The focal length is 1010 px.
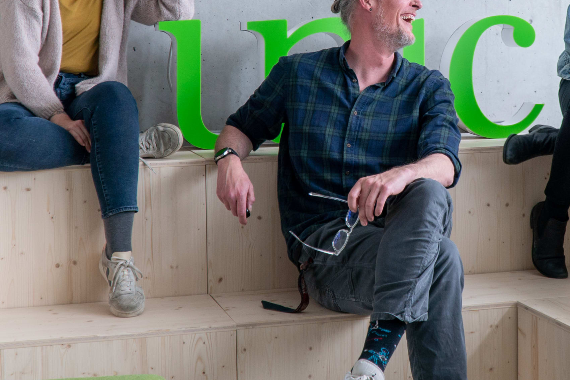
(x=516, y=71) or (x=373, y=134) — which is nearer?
(x=373, y=134)

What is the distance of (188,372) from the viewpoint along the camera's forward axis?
268 cm

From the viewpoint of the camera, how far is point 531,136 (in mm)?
3173

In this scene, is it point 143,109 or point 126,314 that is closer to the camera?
point 126,314

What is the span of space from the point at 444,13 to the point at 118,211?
150 cm

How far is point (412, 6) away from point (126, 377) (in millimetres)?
1283

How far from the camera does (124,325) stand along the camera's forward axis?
108 inches

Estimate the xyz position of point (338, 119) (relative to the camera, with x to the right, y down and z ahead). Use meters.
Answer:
(0.15, -0.19, 2.78)

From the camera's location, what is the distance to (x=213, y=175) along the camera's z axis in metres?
3.04

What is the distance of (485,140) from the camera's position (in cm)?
338

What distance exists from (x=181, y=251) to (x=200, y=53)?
0.70 m

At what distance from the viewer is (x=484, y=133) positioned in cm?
343

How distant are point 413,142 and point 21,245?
115cm

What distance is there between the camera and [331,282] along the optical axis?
8.89 feet

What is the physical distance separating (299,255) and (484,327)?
0.57 metres

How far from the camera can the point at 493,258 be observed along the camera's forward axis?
10.6 ft

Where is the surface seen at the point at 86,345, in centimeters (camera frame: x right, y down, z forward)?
(-50, 39, 263)

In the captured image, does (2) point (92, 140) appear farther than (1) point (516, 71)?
No

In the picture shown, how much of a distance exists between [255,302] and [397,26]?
0.88m

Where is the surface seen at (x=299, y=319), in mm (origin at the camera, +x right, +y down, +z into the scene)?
(41, 344, 2729)

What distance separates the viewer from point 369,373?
2313 millimetres
